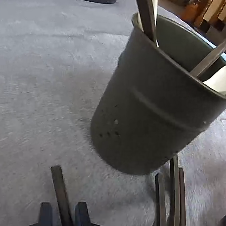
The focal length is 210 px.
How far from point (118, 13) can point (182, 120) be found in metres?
0.35

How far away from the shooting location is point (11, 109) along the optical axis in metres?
0.15

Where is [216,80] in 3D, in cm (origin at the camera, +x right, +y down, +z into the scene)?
(6.4, -2.2, 11.6)

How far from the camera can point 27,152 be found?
135 millimetres

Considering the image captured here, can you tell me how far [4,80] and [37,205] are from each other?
11.8cm

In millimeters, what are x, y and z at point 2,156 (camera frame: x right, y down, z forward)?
(-75, 28, 125)

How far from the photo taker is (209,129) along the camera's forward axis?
24.5cm

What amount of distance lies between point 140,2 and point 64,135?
112 millimetres

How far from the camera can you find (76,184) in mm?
135

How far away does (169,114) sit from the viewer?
10.5 cm

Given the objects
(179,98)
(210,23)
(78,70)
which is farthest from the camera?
(210,23)

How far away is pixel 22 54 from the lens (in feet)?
0.67

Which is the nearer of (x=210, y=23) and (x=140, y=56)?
(x=140, y=56)

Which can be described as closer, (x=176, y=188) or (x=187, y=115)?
(x=187, y=115)

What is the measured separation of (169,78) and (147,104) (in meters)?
0.02

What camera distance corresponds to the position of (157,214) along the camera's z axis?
14.3cm

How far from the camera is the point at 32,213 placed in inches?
4.31
